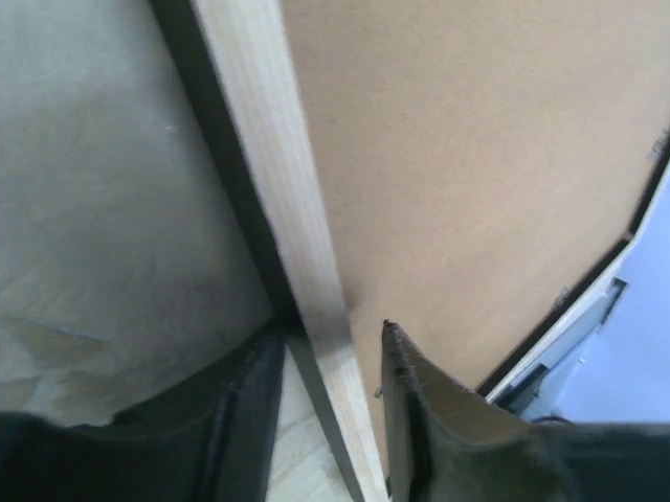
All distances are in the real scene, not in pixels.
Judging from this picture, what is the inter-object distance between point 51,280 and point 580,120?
221 mm

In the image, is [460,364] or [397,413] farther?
[460,364]

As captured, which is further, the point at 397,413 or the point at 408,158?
the point at 408,158

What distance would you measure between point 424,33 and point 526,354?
0.993 feet

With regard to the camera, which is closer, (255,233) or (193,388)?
(193,388)

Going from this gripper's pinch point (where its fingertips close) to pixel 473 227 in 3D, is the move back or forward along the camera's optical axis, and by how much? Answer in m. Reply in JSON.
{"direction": "forward", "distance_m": 0.044}

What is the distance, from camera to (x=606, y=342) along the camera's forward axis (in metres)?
0.645

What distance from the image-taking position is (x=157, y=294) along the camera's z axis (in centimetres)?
11.4

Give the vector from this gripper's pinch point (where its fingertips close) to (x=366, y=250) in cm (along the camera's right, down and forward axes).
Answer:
(1.2, -2.6, 0.2)

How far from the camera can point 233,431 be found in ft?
0.276

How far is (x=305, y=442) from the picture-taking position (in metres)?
0.207

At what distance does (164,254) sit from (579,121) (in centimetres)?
19.6

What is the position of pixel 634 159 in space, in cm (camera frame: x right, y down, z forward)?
(20.8, -6.4, 30.0)

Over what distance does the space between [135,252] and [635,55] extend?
0.796 feet

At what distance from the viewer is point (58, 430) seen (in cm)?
4.0

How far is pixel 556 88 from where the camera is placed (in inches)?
6.99

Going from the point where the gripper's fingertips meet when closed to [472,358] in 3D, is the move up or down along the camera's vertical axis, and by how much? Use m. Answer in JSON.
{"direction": "down", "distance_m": 0.044}

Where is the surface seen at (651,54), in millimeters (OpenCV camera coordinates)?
(165, -102, 225)

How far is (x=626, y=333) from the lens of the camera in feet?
2.015

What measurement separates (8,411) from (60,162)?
0.060 m

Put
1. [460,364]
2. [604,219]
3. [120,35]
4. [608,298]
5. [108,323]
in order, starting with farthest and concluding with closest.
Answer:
[608,298] > [604,219] > [460,364] > [108,323] > [120,35]

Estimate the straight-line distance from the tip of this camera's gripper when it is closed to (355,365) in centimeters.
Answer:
1.9

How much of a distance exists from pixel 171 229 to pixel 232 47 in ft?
0.154

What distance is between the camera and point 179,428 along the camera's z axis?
0.064 m

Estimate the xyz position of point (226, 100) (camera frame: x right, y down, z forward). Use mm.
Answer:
(-19, -27, 82)

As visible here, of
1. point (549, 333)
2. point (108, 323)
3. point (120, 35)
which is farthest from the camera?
point (549, 333)

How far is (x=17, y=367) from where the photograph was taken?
10.0 centimetres
